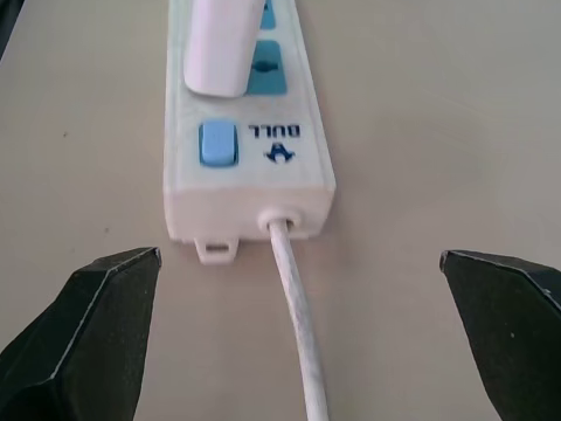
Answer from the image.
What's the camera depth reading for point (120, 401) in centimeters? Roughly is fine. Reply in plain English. Depth: 7 cm.
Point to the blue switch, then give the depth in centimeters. (216, 143), 15 cm
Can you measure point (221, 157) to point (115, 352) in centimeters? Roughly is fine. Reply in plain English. Around 9 cm, point to point.
